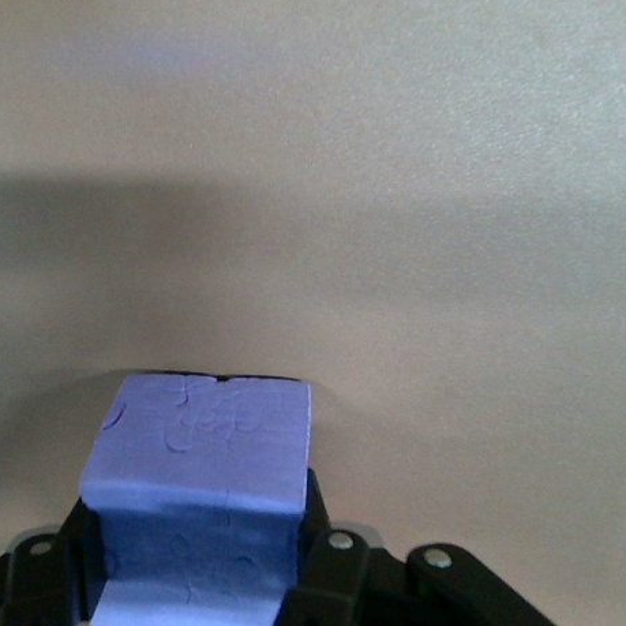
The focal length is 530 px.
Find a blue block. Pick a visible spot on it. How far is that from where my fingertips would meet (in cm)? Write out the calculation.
Where the fingertips would meet: at (204, 493), depth ≈ 16.4 cm
Blue block: at (195, 476), depth ≈ 12.6 cm
Ahead = object depth - fingertip depth = 12.6 - 16.4 = -3.8 cm
Right of the fingertips ≈ 0.0 cm
Down from the fingertips ≈ -1.8 cm
Straight-line distance = sqrt(ahead^2 + right^2 + down^2) = sqrt((-3.8)^2 + 0.0^2 + (-1.8)^2) = 4.2 cm
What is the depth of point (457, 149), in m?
0.155
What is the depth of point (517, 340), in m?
0.168
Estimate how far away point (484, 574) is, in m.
0.101
